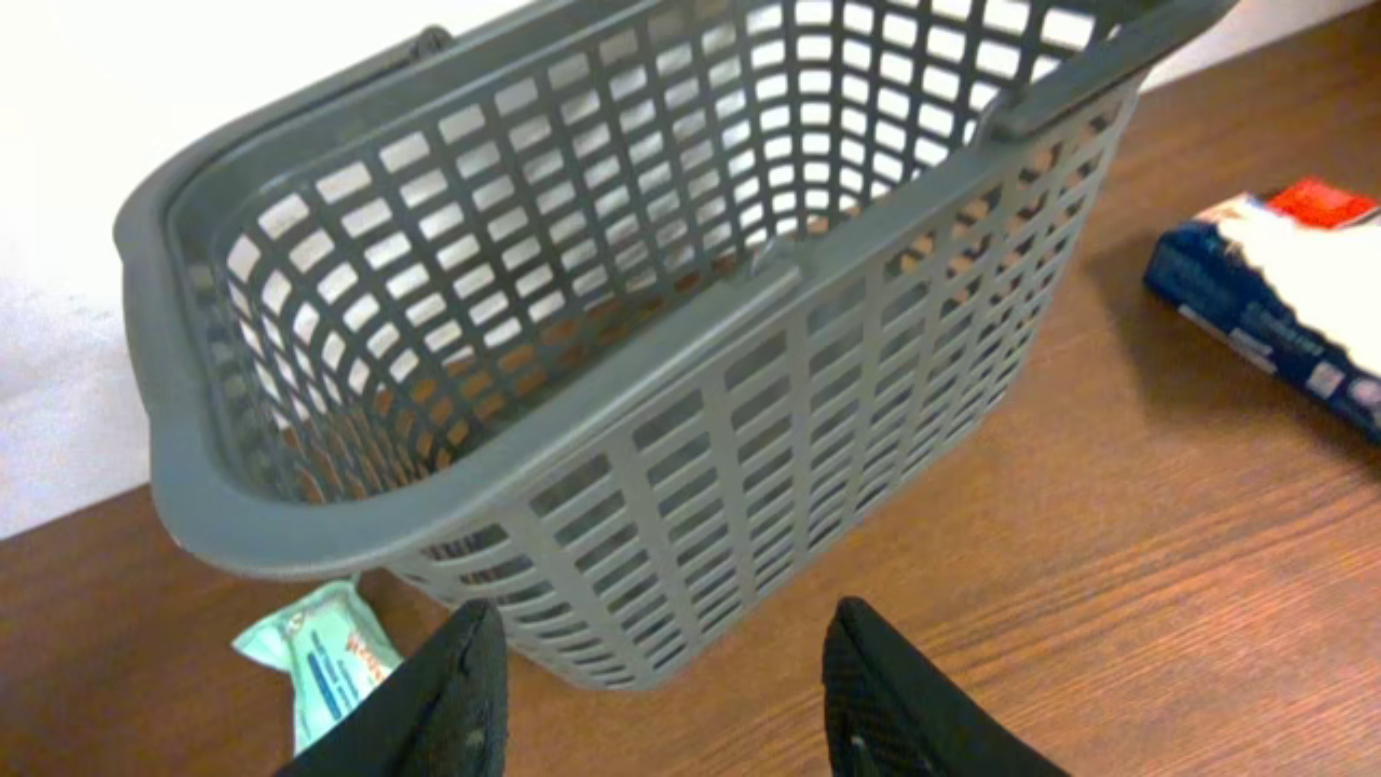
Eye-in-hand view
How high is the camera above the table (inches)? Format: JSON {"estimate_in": 15.9}
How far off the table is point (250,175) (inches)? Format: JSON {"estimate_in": 10.9}
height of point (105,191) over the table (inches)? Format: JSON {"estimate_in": 9.1}
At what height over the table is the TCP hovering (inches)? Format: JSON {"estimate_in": 12.3}
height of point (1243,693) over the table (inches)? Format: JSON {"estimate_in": 0.0}
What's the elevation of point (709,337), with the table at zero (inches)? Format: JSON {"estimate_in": 10.8}
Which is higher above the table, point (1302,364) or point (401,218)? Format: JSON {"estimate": "point (401,218)"}
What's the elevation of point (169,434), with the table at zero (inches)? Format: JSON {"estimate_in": 11.0}
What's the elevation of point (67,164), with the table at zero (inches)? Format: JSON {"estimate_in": 10.0}
